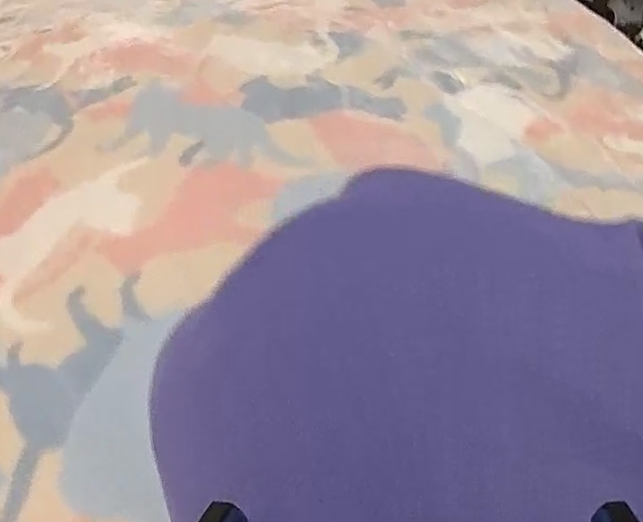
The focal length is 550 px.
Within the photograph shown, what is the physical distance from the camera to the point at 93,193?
39.0cm

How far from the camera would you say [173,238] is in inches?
13.98

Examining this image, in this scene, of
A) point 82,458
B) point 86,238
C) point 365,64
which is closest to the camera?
point 82,458

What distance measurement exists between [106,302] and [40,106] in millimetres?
294

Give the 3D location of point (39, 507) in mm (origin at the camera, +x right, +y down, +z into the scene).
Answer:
(-144, 110, 228)

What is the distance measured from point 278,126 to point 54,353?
0.251 meters

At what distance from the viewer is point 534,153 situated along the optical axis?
17.25 inches

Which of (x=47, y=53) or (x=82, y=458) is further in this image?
(x=47, y=53)

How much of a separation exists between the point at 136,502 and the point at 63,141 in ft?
1.094

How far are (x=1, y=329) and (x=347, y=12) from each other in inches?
21.02

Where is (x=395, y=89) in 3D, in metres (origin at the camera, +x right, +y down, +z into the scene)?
(0.063, -0.162, 0.502)

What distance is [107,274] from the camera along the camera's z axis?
1.095ft

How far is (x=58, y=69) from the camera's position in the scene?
1.802 feet

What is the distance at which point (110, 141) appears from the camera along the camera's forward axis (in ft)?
1.438

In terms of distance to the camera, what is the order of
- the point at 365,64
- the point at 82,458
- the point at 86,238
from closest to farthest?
the point at 82,458 → the point at 86,238 → the point at 365,64

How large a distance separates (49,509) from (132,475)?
4.8cm

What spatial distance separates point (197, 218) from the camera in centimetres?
36.8

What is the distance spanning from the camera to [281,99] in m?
0.482

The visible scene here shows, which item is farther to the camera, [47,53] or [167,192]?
[47,53]

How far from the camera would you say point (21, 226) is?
0.368 metres

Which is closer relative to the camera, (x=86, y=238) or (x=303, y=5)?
(x=86, y=238)

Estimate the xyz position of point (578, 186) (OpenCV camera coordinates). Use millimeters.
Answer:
(201, -65, 409)

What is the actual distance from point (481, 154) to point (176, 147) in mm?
241
